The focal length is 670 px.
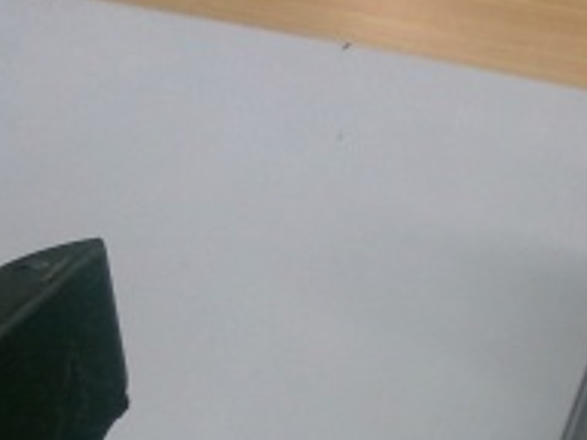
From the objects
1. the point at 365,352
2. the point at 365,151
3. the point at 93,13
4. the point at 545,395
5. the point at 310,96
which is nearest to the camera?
the point at 545,395

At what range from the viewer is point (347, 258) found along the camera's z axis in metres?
0.250

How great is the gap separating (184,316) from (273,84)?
0.398 feet

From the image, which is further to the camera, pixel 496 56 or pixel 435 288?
pixel 496 56

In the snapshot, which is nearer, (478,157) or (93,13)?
(478,157)

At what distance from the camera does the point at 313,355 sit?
0.231m

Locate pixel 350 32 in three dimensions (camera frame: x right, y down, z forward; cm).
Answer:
(3.1, -9.9, 36.0)

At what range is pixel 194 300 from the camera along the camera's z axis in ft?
0.864

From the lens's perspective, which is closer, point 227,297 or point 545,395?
point 545,395

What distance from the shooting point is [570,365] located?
0.197 m

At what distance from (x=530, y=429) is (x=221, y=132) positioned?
190 millimetres

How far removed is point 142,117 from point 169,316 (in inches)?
4.60

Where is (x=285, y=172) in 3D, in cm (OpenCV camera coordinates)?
(-0.2, -2.0, 28.6)

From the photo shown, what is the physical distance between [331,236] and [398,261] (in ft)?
0.100

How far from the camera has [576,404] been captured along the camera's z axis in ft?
0.621

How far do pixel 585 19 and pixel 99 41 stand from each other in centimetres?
25.4

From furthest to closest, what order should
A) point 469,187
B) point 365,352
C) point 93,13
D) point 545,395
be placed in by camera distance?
point 93,13 → point 469,187 → point 365,352 → point 545,395

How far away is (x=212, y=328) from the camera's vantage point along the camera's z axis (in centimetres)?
25.3

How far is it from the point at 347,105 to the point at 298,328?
10.8 centimetres

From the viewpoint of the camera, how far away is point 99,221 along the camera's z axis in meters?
0.306

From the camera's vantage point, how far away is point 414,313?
227 millimetres

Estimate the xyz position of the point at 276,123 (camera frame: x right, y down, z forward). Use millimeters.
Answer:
(-6, -42, 305)

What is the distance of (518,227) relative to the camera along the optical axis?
23.3 centimetres
